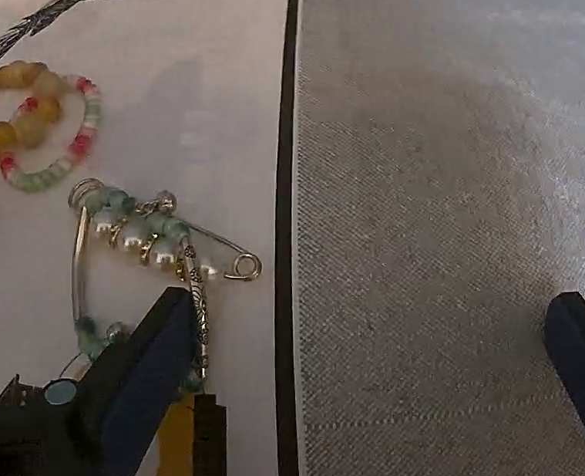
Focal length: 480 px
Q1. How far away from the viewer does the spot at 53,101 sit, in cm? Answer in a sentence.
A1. The camera depth at the spot at 53,101 is 17.6 cm.

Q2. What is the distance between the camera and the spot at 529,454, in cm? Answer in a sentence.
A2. The camera is separated from the spot at 529,454 by 9.6 cm.

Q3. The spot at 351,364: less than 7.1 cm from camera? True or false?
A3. false

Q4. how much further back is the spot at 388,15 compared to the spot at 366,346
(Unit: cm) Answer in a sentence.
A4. The camera's distance to the spot at 388,15 is greater than its distance to the spot at 366,346 by 6.2 cm.

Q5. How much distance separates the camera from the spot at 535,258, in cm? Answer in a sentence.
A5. Relative to the camera, the spot at 535,258 sits at a depth of 12.0 cm.

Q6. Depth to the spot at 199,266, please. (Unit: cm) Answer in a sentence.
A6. In camera coordinates, the spot at 199,266 has a depth of 13.3 cm.

